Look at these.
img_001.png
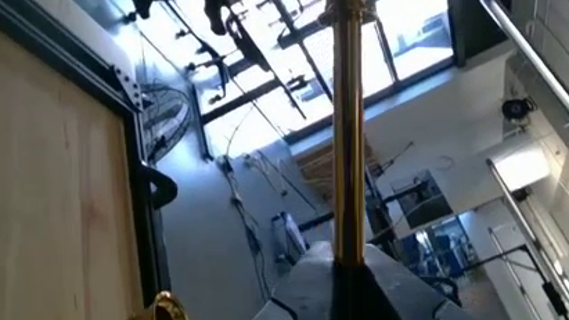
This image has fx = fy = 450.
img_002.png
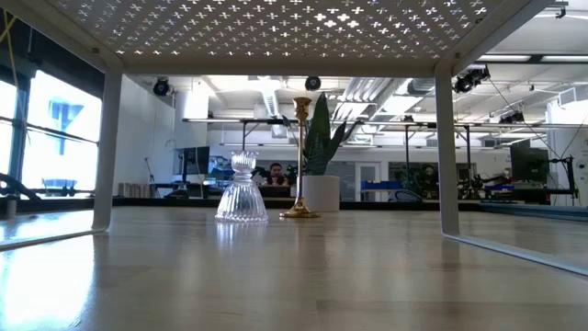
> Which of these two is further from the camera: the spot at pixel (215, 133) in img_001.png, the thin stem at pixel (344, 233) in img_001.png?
the spot at pixel (215, 133) in img_001.png
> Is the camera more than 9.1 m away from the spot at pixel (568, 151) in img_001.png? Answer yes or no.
no
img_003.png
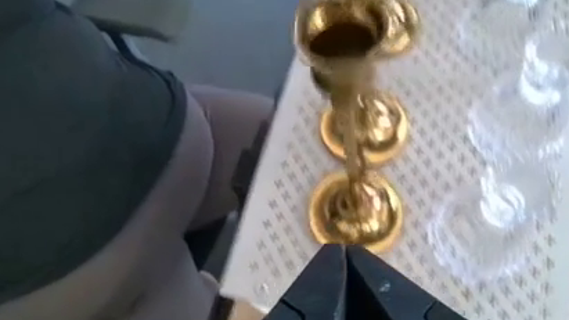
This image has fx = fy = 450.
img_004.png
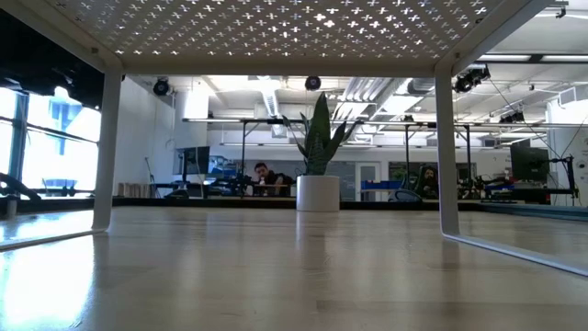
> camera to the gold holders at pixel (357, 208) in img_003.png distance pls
approximately 0.32 m
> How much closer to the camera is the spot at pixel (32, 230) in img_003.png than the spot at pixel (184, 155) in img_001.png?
2.60 m
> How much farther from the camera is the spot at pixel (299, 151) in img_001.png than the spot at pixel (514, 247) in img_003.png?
4.94 m
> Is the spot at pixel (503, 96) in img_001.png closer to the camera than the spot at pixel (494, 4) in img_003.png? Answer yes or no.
no
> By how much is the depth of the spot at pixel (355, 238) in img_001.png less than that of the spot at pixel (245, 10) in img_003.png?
1.48 m
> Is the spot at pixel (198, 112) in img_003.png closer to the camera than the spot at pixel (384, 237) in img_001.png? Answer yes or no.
yes
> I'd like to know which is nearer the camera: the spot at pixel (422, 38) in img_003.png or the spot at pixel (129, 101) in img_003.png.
the spot at pixel (422, 38) in img_003.png
